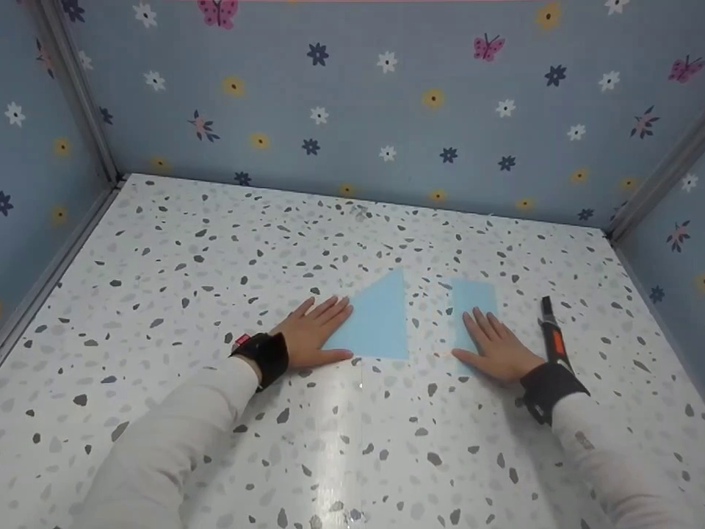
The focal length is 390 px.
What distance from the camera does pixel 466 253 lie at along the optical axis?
2.675 feet

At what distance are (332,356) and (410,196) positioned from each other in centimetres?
45.9

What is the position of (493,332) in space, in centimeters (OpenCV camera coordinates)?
(24.5, 11.9, 66.5)

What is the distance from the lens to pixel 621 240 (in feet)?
3.15

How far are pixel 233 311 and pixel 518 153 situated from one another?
66.4 cm

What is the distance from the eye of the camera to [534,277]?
0.80 m

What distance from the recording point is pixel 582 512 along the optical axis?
1.661 feet

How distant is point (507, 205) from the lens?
924 mm

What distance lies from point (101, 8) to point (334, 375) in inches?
28.14

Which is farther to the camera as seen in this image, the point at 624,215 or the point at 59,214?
the point at 624,215

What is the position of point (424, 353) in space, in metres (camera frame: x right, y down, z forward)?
(0.121, 0.148, 0.640)

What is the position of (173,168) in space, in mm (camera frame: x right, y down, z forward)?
(-392, -211, 861)

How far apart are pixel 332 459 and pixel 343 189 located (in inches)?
22.73

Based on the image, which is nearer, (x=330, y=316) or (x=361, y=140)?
(x=330, y=316)

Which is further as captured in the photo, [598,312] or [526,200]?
[526,200]

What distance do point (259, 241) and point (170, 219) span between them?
181 millimetres

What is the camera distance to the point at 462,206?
92.3 centimetres

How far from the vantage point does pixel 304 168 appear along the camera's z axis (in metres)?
0.86

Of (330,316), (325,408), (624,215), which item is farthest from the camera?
(624,215)

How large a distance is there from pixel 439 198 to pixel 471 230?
0.366 ft

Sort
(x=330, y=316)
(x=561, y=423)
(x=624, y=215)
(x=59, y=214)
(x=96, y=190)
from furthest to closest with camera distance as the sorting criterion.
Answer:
(x=624, y=215), (x=96, y=190), (x=59, y=214), (x=330, y=316), (x=561, y=423)

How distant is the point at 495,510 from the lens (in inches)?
19.45

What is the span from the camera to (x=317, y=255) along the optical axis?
2.488 ft
